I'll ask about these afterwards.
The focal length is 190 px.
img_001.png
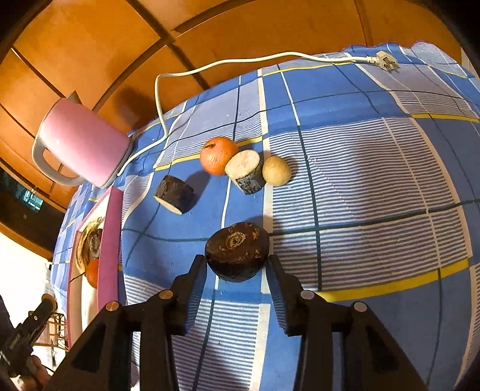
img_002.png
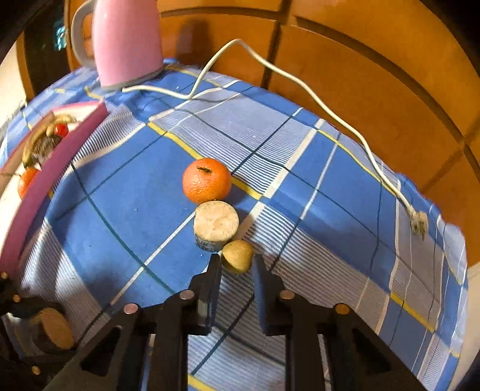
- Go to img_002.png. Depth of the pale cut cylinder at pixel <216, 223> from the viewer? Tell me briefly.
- Close to 5 inches.
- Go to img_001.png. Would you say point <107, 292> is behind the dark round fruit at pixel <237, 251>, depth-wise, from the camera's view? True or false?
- true
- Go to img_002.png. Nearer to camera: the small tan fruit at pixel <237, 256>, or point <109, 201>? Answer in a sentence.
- The small tan fruit at pixel <237, 256> is the nearer one.
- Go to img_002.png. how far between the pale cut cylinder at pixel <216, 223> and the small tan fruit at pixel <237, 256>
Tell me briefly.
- Best guess: 1 inch.
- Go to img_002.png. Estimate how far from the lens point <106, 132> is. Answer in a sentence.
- I'd estimate 6 inches.
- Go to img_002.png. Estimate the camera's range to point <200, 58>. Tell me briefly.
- Estimated at 12 inches.
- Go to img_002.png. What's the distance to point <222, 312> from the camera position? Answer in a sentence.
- The camera is 4 inches from point <222, 312>.
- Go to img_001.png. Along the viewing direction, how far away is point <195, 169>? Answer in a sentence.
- That's 8 inches.
